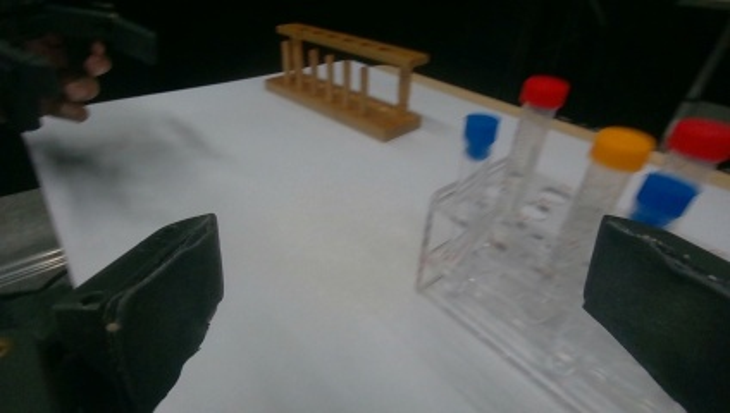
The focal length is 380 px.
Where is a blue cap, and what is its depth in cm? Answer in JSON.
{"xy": [479, 129], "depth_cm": 17.3}
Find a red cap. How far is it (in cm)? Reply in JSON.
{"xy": [546, 88], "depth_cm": 19.0}
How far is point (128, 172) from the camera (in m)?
0.346
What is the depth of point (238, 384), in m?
0.186
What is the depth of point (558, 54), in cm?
144.2
